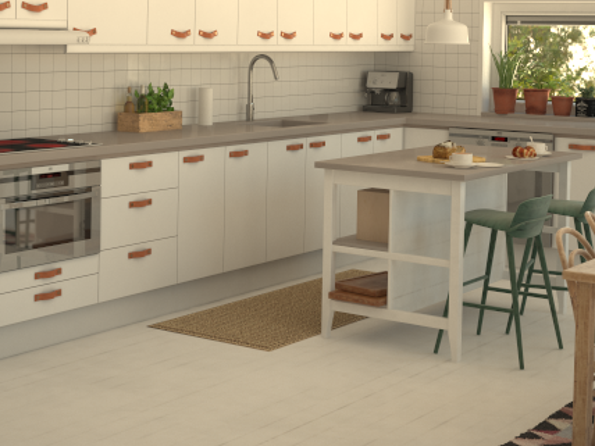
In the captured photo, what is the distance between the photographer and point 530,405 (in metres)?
5.14

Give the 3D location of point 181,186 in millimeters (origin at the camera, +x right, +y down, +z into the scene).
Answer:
(-604, -188, 6410)

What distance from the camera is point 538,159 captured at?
20.8 feet

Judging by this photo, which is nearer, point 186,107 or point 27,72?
point 27,72

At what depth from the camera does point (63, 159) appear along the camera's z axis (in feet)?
18.6

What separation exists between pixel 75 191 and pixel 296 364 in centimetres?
129

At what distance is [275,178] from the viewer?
7131 mm

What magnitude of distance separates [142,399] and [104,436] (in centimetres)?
48

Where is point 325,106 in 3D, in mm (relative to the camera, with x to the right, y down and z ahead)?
(198, -810, 8545)

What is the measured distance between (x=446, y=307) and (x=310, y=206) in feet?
5.92

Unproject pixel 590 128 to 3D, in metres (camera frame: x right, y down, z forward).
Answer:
(1.78, -0.58, 7.61)

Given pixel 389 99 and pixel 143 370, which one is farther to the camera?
pixel 389 99

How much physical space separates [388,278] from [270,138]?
4.93 ft

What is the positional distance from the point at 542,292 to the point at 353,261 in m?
1.29

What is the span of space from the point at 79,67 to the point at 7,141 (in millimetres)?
732

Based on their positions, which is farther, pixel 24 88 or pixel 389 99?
pixel 389 99

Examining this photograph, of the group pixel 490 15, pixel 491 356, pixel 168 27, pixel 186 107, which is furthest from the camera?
pixel 490 15

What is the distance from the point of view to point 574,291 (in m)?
4.16

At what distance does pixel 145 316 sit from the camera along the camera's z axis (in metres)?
6.36

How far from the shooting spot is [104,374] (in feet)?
17.6

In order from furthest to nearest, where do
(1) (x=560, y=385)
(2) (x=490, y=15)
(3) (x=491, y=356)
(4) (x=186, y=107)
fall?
(2) (x=490, y=15) → (4) (x=186, y=107) → (3) (x=491, y=356) → (1) (x=560, y=385)

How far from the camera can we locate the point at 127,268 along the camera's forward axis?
20.1 ft

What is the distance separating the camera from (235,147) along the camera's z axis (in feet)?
22.2
